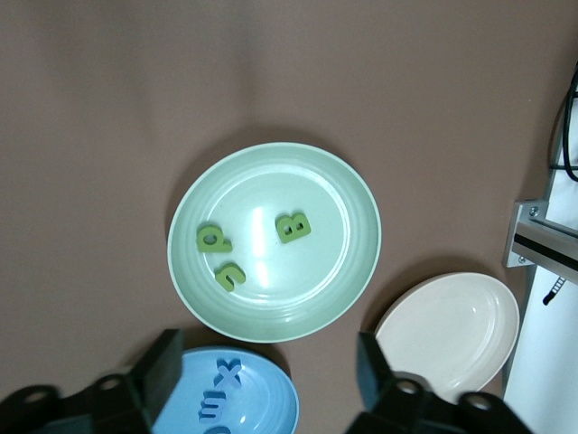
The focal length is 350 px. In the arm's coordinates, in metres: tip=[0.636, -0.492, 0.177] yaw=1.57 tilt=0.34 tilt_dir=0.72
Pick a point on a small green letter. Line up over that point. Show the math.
Small green letter: at (292, 228)
Where the gripper would land: (237, 228)
Gap right in the image ≈ 0.050 m
Gap up in the image ≈ -0.002 m
Image right, in the arm's axes = (cos(yaw), sin(yaw)) = (cos(1.57), sin(1.57)) = (0.001, 1.000)
Image up, in the arm's axes = (-sin(yaw), cos(yaw)) = (-1.000, 0.001)
Move = gap right × image right + gap up × image up = 0.050 × (0.001, 1.000) + (-0.002) × (-1.000, 0.001) = (0.002, 0.050) m
Goal = tip + move = (0.636, -0.492) + (0.002, 0.050) = (0.638, -0.442) m
Distance to move = √(0.002² + 0.050²) = 0.050 m
Lined up already (within 0.02 m)? 0.050 ≥ 0.02, so no
